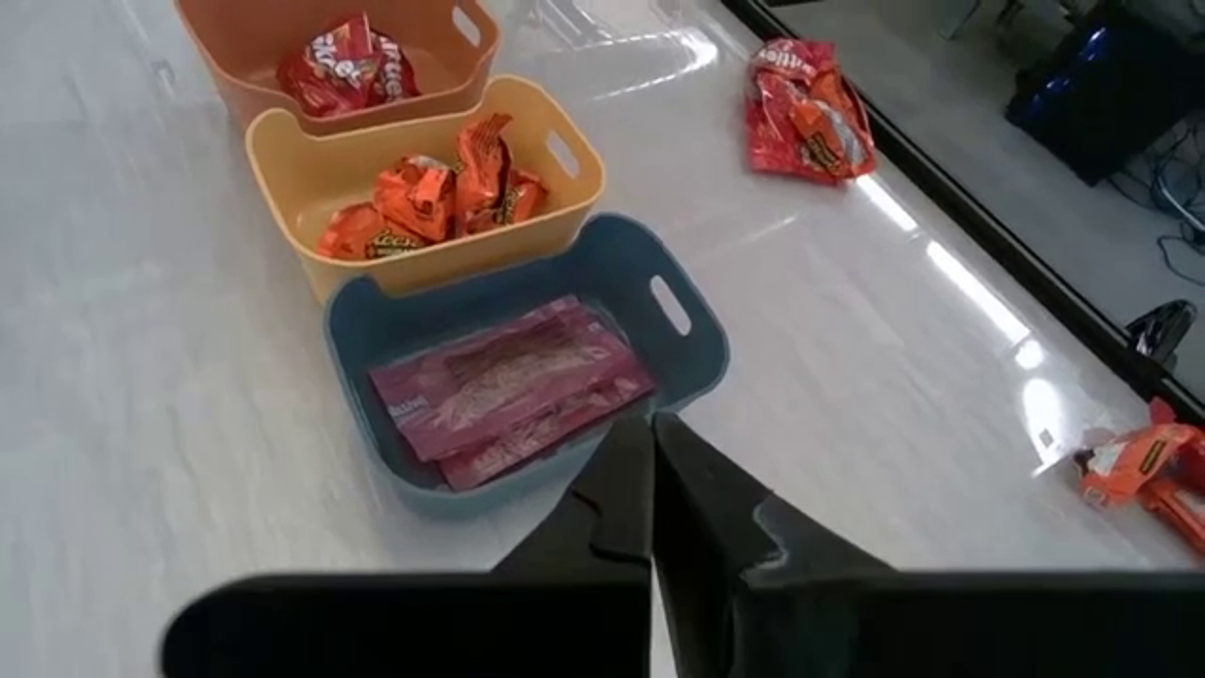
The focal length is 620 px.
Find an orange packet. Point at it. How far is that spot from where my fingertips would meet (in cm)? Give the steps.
Where the fingertips would meet: at (661, 444), depth ≈ 10.9 cm
Orange packet: at (417, 185), depth ≈ 30.7 cm
Forward = object depth - fingertip depth = 30.7 - 10.9 = 19.8 cm
Right of the fingertips ≈ -10.3 cm
Down from the fingertips ≈ -9.5 cm
Straight-line distance = √(forward² + right² + down²) = √(19.8² + (-10.3)² + (-9.5)²) = 24.3 cm
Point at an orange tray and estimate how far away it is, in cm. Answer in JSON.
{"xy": [249, 31], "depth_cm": 34.9}
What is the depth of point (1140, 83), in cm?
214.4
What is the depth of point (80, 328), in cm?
26.6
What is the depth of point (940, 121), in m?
2.299
